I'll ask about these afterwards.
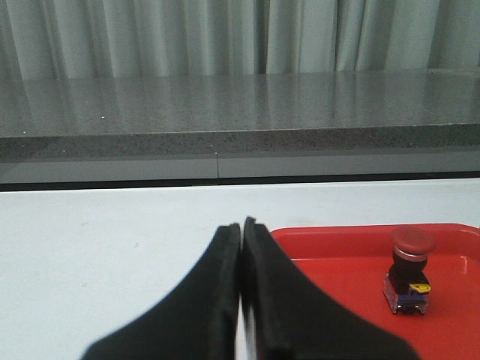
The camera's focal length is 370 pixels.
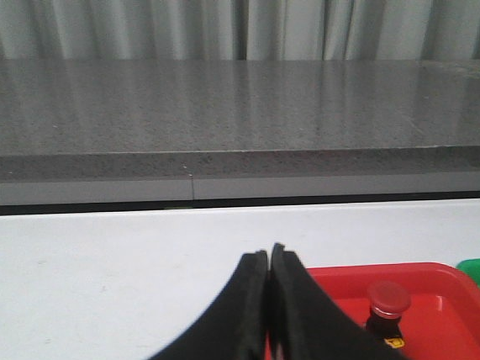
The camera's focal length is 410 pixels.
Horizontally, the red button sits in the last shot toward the right.
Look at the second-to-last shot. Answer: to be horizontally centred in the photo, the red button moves left.
